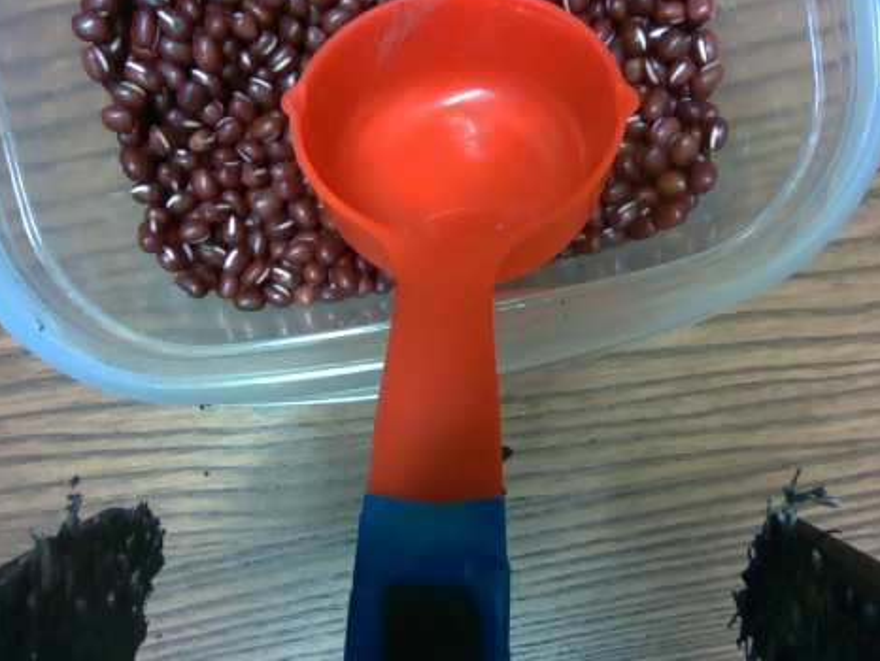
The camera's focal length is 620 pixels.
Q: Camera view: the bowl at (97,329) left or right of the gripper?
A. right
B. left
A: B.
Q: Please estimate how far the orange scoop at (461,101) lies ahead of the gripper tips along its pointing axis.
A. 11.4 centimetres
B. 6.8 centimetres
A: B.
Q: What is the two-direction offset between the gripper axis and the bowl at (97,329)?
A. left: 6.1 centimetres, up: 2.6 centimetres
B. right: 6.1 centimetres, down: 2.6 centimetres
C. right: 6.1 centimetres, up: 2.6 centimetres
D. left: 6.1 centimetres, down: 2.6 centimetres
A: A.
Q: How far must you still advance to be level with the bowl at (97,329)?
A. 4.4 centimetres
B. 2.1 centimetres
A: B.
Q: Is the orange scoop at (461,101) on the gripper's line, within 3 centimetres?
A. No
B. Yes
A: A.
